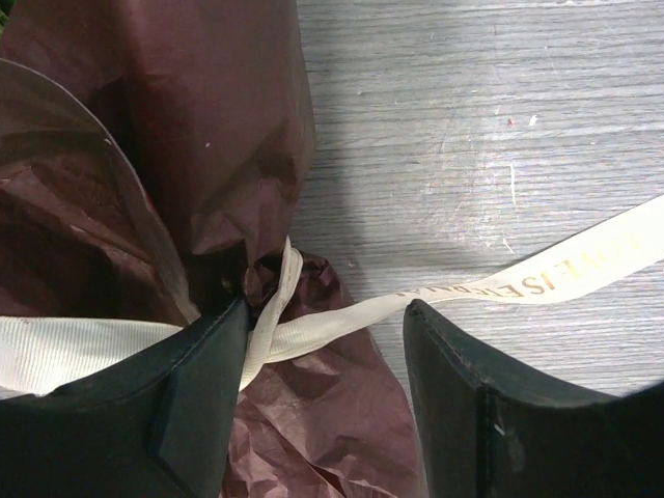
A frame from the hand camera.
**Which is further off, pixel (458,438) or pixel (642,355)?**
pixel (642,355)

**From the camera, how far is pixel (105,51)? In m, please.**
0.105 m

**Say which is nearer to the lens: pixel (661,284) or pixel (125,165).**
pixel (125,165)

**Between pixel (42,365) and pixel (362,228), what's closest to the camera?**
pixel (42,365)

